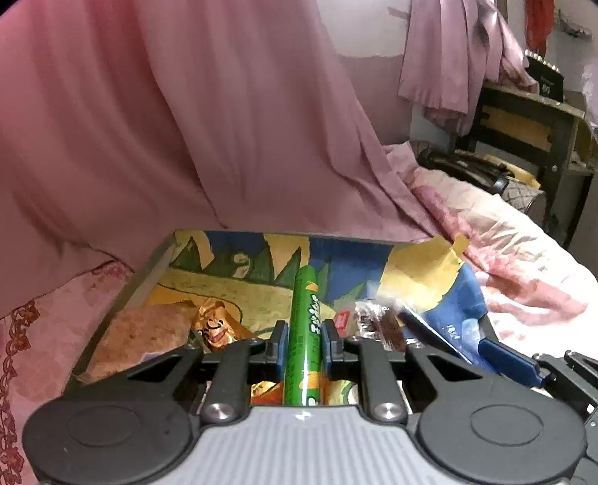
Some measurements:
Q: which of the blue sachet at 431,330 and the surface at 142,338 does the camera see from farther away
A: blue sachet at 431,330
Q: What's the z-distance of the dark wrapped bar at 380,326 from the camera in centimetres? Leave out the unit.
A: 22.3
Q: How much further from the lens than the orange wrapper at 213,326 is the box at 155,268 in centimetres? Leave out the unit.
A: 7.1
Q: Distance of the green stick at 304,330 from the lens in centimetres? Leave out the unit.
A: 14.3
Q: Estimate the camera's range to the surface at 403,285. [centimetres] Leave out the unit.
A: 31.0
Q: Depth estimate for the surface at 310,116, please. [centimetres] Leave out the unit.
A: 43.3
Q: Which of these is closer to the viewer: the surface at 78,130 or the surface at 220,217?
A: surface at 78,130
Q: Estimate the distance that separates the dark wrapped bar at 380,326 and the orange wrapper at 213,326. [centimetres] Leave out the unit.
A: 14.4
